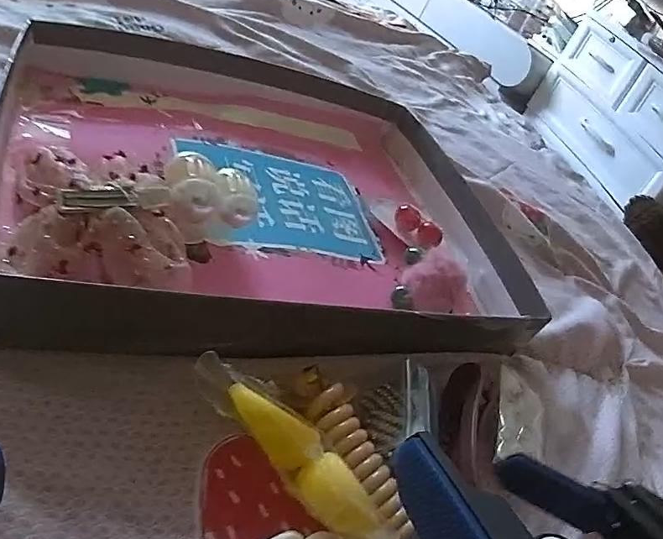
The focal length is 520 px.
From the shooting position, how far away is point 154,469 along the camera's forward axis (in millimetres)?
152

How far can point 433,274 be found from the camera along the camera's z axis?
0.889 ft

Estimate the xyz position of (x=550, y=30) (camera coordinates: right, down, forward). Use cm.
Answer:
(80.2, -80.8, 154.7)

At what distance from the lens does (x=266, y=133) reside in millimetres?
353

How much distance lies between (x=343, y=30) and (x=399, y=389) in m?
0.605

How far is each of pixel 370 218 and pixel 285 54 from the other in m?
0.230

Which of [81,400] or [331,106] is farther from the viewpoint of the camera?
[331,106]

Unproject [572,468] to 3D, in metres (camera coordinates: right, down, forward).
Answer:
(0.147, 0.108, 0.262)

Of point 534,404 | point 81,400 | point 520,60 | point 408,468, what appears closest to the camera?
point 408,468

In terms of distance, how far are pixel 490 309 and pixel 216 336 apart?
0.680ft

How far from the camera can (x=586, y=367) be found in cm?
34.0

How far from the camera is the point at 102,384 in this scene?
0.537 feet

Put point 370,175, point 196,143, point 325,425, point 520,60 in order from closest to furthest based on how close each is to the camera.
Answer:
point 325,425 → point 196,143 → point 370,175 → point 520,60

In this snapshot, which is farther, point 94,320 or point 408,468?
point 94,320

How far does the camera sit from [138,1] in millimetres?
439

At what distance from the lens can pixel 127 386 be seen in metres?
0.169

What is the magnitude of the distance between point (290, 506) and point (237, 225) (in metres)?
0.128

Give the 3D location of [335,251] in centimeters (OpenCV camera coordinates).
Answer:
(0.2, -1.0, 28.9)

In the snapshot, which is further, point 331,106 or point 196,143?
point 331,106

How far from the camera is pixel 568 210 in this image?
1.854 ft

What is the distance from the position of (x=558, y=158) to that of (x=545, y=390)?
0.526 m

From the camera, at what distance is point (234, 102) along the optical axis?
1.171 ft

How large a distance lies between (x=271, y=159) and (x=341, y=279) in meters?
0.097
